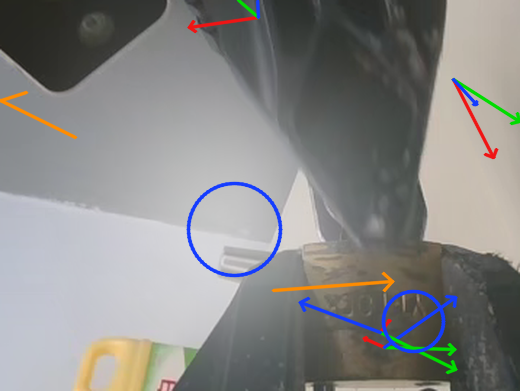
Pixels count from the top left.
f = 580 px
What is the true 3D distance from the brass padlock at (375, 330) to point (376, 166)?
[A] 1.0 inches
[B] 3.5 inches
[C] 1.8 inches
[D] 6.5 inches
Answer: [A]
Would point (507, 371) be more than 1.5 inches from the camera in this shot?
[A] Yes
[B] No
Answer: [A]
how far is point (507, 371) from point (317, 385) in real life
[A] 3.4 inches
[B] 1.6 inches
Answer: [B]
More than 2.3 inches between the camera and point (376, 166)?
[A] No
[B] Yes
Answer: [B]
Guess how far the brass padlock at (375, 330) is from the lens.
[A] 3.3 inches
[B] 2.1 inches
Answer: [A]
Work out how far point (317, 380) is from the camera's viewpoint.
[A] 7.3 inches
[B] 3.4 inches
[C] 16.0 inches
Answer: [B]
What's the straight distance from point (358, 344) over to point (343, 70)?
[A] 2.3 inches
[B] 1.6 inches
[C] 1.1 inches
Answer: [B]
